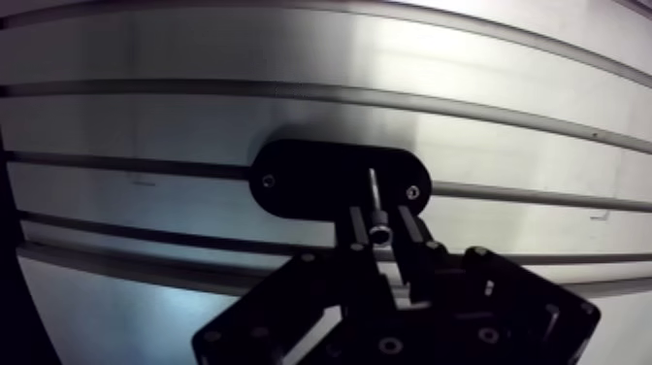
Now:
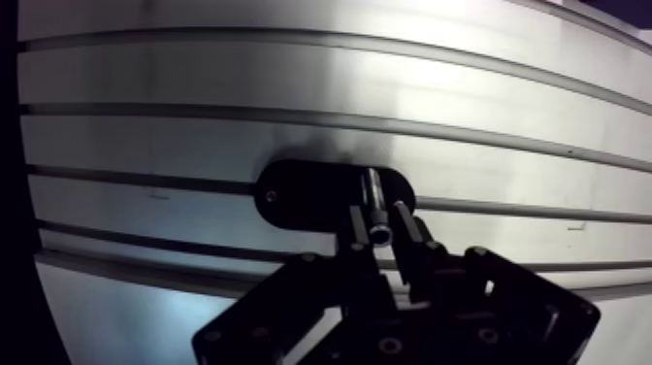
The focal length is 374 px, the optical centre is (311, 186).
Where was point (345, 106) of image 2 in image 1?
[352, 79]
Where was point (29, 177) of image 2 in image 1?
[8, 164]
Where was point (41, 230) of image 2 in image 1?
[23, 221]
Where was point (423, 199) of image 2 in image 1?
[439, 184]
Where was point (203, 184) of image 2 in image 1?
[193, 169]
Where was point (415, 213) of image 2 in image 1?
[430, 200]
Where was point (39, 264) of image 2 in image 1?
[21, 258]
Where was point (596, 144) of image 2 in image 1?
[621, 126]
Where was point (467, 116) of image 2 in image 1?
[487, 92]
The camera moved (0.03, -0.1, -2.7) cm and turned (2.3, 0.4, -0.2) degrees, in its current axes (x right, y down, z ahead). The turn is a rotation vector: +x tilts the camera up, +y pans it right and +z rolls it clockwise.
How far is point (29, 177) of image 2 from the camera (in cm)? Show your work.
Same point in image 1: (8, 164)
Lens distortion: too large to triangulate
Estimated depth ≈ 24.5 cm
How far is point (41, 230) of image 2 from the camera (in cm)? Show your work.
Same point in image 1: (23, 221)
Lens distortion: too large to triangulate
Estimated depth ≈ 26.2 cm
